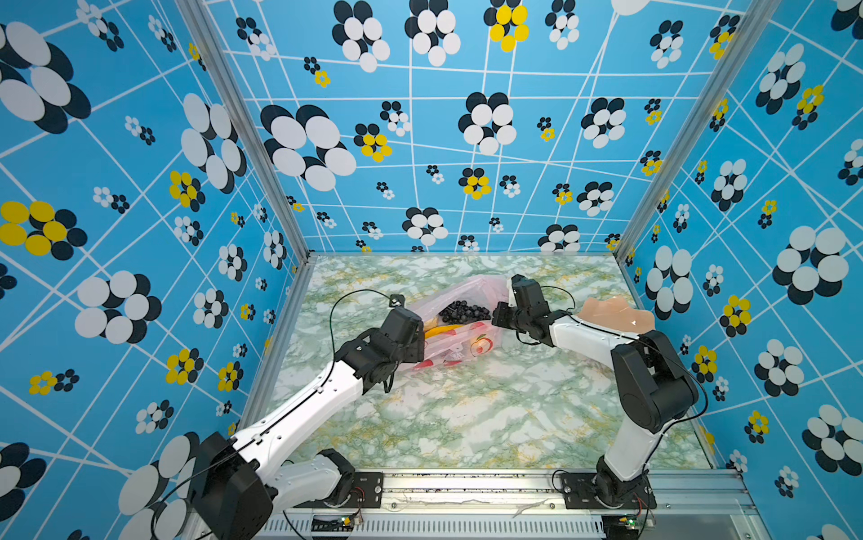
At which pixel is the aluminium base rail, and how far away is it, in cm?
(533, 505), 73.5 cm
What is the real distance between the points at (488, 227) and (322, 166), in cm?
58.0
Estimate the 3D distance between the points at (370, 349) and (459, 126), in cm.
66.8
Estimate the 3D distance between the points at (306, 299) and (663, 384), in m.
0.987
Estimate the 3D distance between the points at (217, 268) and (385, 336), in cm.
51.1
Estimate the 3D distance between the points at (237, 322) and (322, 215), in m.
0.444
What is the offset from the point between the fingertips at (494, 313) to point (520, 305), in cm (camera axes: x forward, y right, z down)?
-18.6, 3.2, -3.5
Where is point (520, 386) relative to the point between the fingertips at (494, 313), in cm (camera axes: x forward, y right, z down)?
-6.1, 6.2, 19.5
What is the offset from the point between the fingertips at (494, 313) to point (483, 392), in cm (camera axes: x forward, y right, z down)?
-7.6, -4.1, 20.7
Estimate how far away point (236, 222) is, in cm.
88.1
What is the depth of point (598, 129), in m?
0.912
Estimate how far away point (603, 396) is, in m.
0.893
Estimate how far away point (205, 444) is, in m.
0.411
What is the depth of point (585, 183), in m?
1.043
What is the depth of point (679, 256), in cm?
97.4
